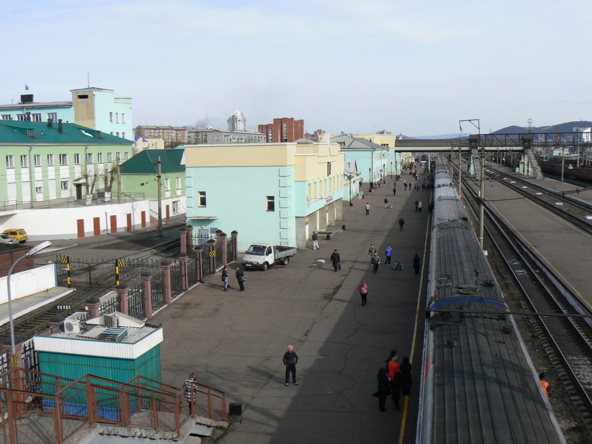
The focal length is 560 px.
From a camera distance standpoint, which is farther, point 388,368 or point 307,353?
point 307,353

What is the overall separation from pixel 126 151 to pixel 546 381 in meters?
50.6

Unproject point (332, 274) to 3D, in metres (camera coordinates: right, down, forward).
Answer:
(1.85, 2.67, 28.42)

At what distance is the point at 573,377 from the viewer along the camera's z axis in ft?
47.4

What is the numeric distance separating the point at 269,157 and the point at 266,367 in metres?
18.8

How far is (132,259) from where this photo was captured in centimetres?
3150

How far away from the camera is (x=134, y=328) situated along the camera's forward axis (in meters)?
13.3

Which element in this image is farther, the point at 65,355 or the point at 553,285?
the point at 553,285

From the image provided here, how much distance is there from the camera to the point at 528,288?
961 inches

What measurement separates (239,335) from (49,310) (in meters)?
8.30

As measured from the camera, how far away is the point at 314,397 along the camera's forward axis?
14234mm

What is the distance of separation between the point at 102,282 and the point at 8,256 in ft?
14.8

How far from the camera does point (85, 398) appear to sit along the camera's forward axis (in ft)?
38.1

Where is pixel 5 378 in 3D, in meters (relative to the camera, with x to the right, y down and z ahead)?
(-6.87, 3.71, 13.32)

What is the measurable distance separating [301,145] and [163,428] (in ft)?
106

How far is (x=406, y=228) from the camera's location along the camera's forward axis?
44.7 metres

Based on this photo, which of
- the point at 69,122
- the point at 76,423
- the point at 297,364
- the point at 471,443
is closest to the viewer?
the point at 471,443

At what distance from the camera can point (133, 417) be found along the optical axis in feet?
37.5

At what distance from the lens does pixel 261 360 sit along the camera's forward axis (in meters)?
17.0

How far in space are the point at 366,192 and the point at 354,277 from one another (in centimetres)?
5022

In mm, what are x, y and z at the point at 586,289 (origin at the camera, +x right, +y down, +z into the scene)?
(12144, 2816, 23562)

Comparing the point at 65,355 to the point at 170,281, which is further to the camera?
the point at 170,281

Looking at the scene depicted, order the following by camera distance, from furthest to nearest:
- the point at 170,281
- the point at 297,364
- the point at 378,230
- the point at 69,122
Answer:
the point at 69,122 → the point at 378,230 → the point at 170,281 → the point at 297,364
